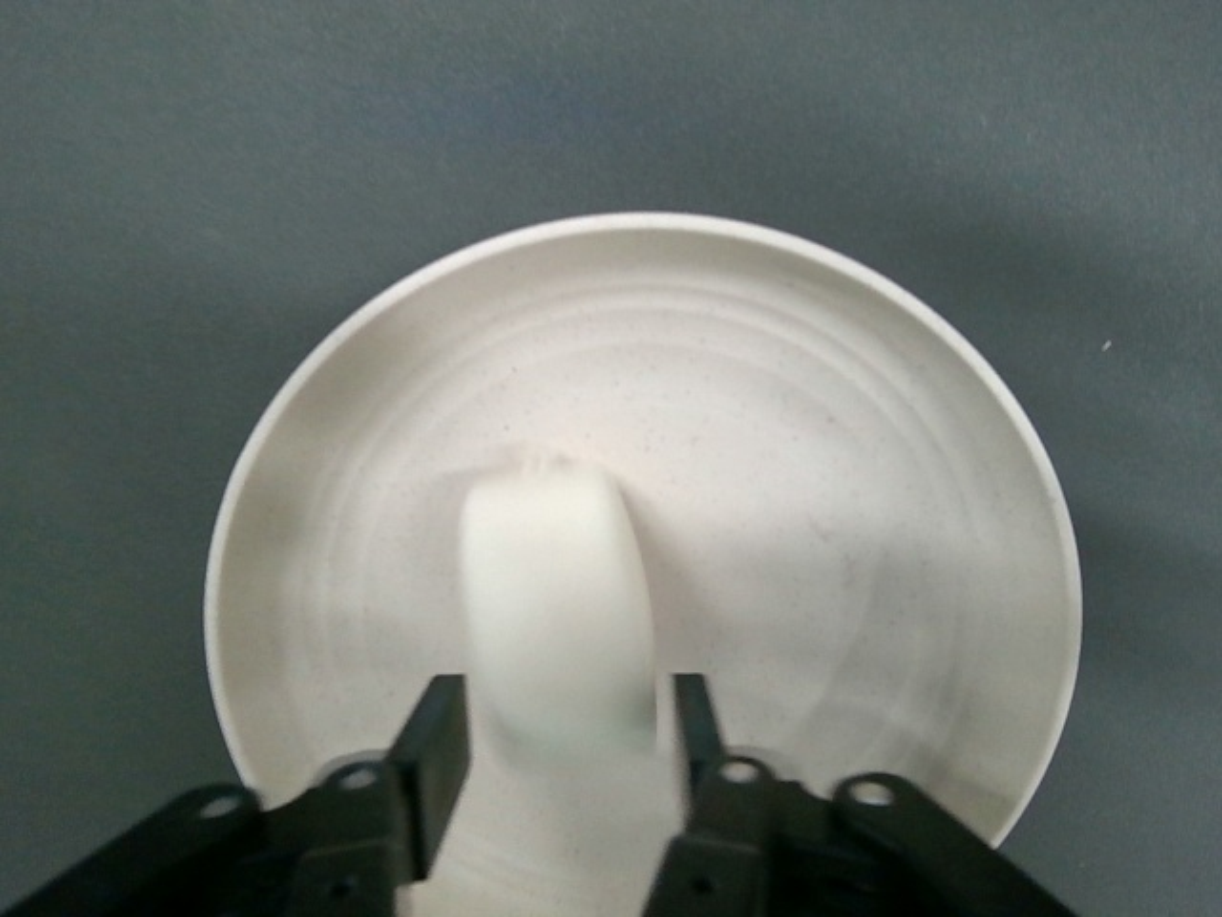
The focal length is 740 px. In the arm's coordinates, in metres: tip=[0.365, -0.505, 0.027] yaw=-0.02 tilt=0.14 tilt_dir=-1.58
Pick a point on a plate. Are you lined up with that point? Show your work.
Plate: pixel (846, 505)
Going straight down, the gripper lands at: (573, 721)
Error right in the picture ≈ 0.067 m
Error up in the picture ≈ 0.047 m
Picture right, in the arm's axes = (cos(yaw), sin(yaw)) = (cos(-0.02), sin(-0.02)) = (1.000, -0.020)
Picture up, in the arm's axes = (-sin(yaw), cos(yaw)) = (0.020, 1.000)
Move = error right × picture right + error up × picture up = 0.067 × (1.000, -0.020) + 0.047 × (0.020, 1.000) = (0.068, 0.046) m
New position = tip + move = (0.365, -0.505) + (0.068, 0.046) = (0.433, -0.459) m
Length of the move = √(0.068² + 0.046²) = 0.082 m
Lined up (within 0.02 m)? 0.082 ≥ 0.02, so no
